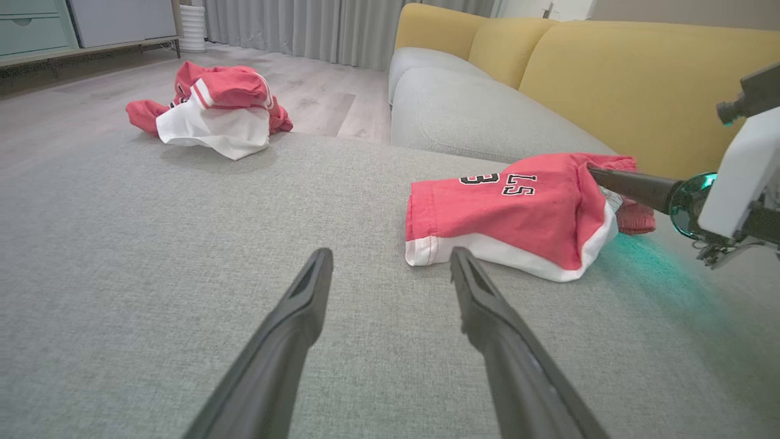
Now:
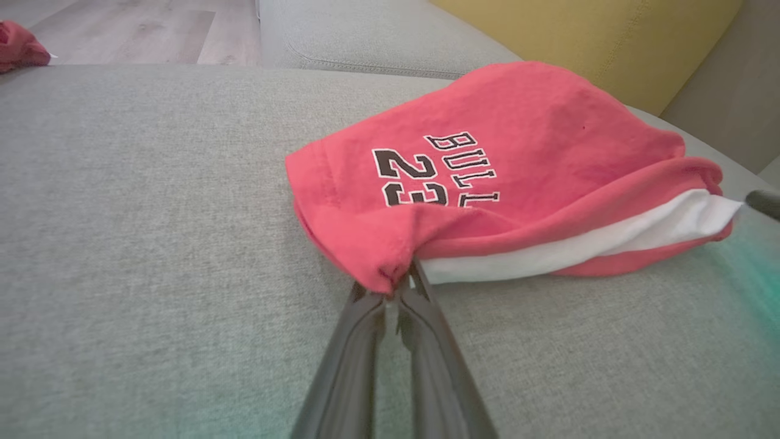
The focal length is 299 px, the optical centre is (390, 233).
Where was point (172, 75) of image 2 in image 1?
[367, 150]
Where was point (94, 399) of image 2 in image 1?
[360, 295]
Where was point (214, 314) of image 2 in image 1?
[410, 276]
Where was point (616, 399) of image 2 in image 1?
[649, 391]
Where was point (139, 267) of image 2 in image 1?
[373, 247]
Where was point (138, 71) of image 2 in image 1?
[348, 145]
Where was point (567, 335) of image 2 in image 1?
[618, 345]
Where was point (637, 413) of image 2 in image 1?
[665, 405]
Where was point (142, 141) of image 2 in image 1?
[363, 186]
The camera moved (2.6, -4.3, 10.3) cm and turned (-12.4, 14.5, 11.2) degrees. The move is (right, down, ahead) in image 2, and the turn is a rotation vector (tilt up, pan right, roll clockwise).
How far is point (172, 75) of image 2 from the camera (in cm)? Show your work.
Match in image 1: (367, 150)
Lens distortion: too large to triangulate
Depth by eye ≈ 22.9 cm
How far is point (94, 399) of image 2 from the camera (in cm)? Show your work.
Match in image 1: (360, 295)
Lens distortion: too large to triangulate
Depth by eye ≈ 8.3 cm
